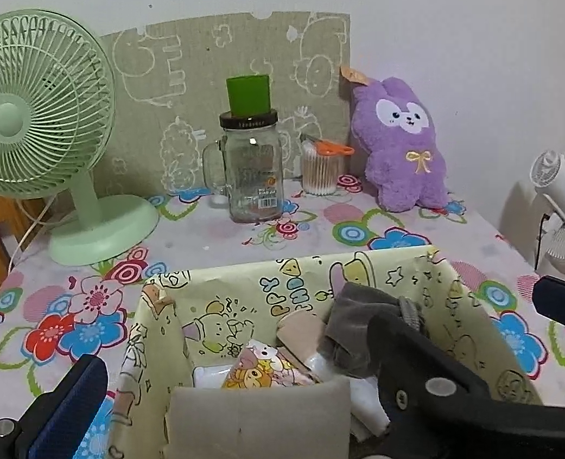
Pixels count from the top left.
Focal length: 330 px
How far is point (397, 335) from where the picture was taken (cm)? That's 8.8 cm.
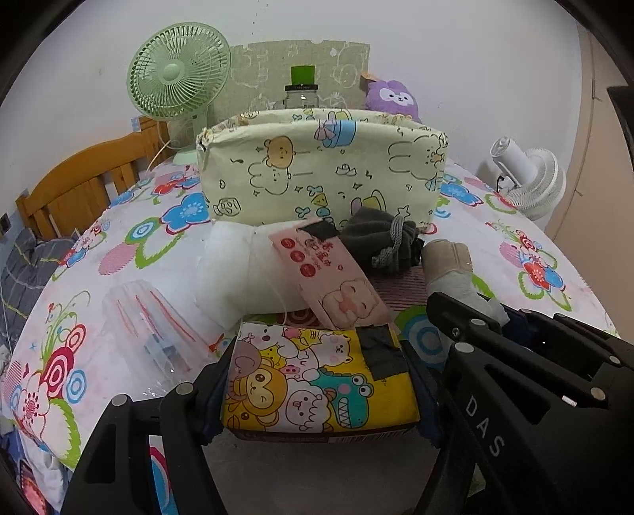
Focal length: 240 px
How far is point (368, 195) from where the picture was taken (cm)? That's 18.3 cm.
